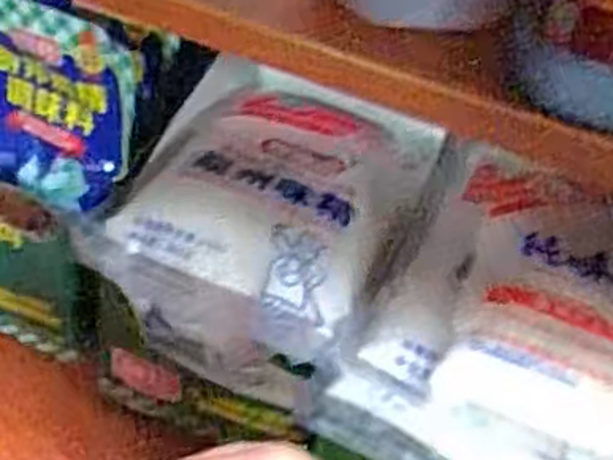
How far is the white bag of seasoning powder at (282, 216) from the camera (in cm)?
56.6
